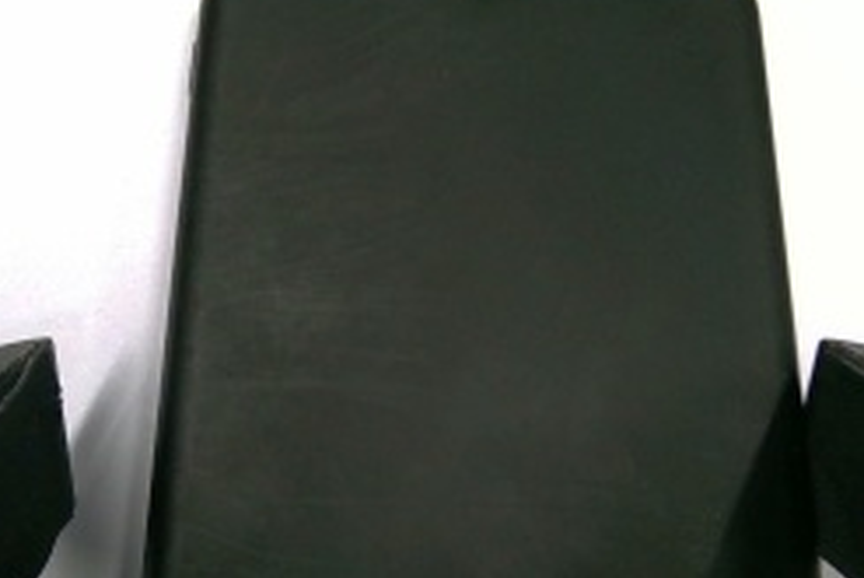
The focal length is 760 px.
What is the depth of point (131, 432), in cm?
9.8
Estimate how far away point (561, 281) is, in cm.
9.4
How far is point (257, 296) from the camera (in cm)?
9.3
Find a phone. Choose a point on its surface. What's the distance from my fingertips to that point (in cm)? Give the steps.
Where the fingertips would meet: at (450, 411), depth ~ 11.2 cm
Phone: at (480, 569), depth ~ 8.5 cm
Forward = object depth - fingertip depth = 8.5 - 11.2 = -2.7 cm
Right of the fingertips ~ 0.1 cm
Down from the fingertips ~ 1.6 cm
Straight-line distance = sqrt(forward**2 + right**2 + down**2) = sqrt((-2.7)**2 + 0.1**2 + 1.6**2) = 3.1 cm
